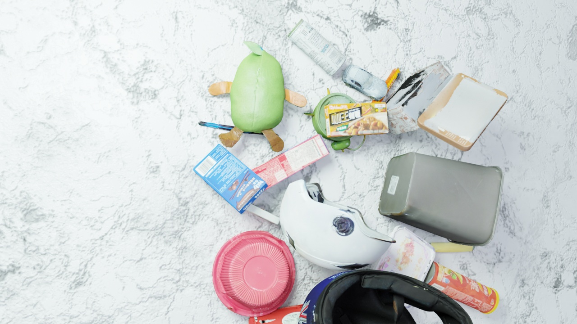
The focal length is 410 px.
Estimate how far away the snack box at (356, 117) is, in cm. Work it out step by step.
Opposite edges: (325, 121), (387, 117)
Real size parallel to the image plane ≈ 14.7 cm
Size in the image = √((387 − 325)² + (121 − 117)²) = 62 px
Depth = focal length × real size ÷ size in the image = 410 × 14.7 ÷ 62 = 97.2 cm
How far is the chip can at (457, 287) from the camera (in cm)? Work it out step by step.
Opposite edges: (428, 273), (497, 305)
Real size parallel to the image plane ≈ 20.0 cm
Size in the image = √((497 − 428)² + (305 − 273)²) = 76 px
Depth = focal length × real size ÷ size in the image = 410 × 20.0 ÷ 76 = 107.9 cm
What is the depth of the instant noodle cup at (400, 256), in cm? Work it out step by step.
Opposite edges: (390, 234), (434, 259)
Real size parallel to the image plane ≈ 12.6 cm
Size in the image = √((434 − 390)² + (259 − 234)²) = 51 px
Depth = focal length × real size ÷ size in the image = 410 × 12.6 ÷ 51 = 101.3 cm
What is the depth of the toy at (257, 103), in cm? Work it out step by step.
Opposite edges: (281, 65), (220, 142)
Real size parallel to the image plane ≈ 22.1 cm
Size in the image = √((281 − 220)² + (142 − 65)²) = 98 px
Depth = focal length × real size ÷ size in the image = 410 × 22.1 ÷ 98 = 92.5 cm
